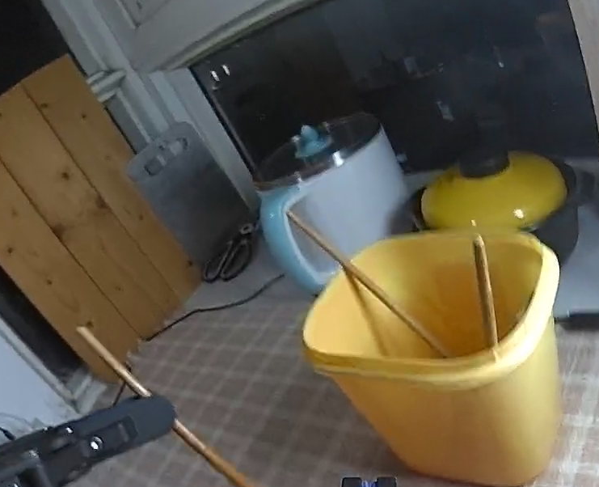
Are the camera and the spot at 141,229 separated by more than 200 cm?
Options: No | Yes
No

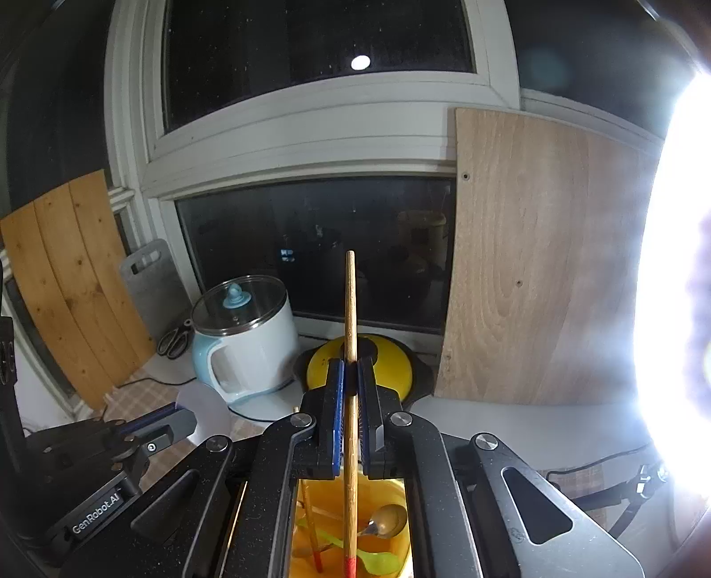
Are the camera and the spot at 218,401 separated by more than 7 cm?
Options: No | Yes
Yes

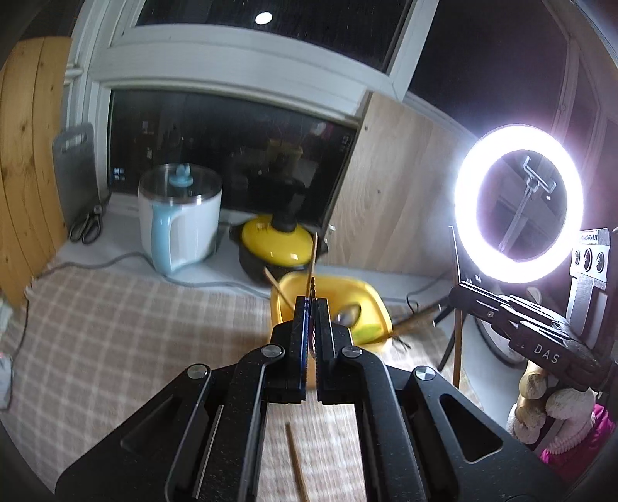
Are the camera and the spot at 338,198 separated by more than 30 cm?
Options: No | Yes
Yes

